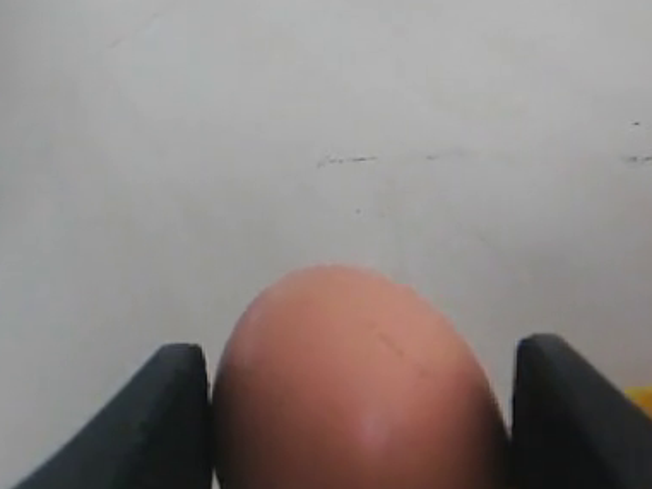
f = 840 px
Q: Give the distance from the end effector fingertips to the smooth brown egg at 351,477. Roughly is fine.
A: 0.02 meters.
